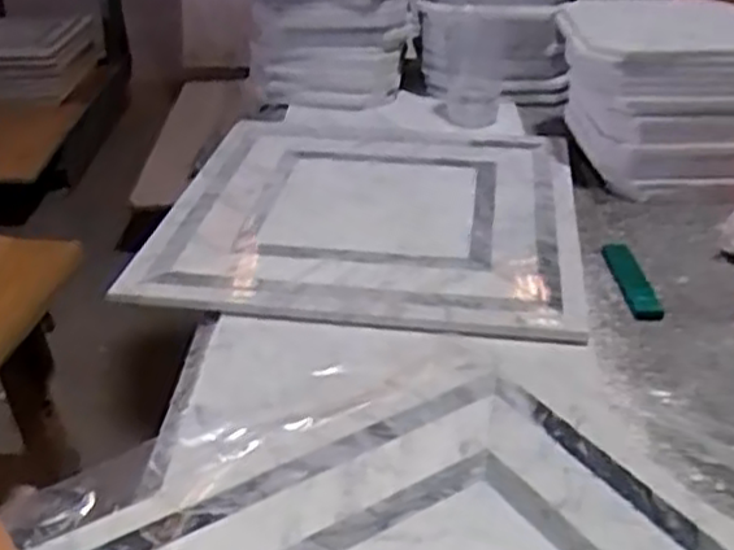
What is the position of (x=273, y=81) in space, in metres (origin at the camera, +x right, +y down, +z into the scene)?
(-0.134, -0.279, 1.226)

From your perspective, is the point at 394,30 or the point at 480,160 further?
the point at 394,30

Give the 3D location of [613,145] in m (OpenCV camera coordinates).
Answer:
(0.256, -0.134, 0.890)

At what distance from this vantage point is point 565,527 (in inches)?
20.39

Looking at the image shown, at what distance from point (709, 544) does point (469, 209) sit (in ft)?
1.396

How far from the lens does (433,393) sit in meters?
0.628

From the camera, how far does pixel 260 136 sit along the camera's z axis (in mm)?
1023

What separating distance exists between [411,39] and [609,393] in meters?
0.717

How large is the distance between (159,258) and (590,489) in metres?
0.446

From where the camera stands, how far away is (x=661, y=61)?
2.789 feet

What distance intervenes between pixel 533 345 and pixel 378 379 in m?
0.134

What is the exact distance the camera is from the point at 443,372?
25.60 inches

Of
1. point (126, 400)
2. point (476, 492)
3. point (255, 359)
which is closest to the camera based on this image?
point (476, 492)

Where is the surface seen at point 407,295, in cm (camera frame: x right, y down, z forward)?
(3.4, 1.7, 73.6)

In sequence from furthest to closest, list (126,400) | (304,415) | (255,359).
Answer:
(126,400) → (255,359) → (304,415)

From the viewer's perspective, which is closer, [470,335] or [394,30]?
[470,335]

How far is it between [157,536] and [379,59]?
785mm

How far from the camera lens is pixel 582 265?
2.670ft

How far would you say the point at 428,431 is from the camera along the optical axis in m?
0.591

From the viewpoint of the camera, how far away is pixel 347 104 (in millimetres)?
1151

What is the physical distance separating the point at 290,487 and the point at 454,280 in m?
0.284

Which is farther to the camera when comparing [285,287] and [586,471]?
[285,287]

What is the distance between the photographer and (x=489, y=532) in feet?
1.694
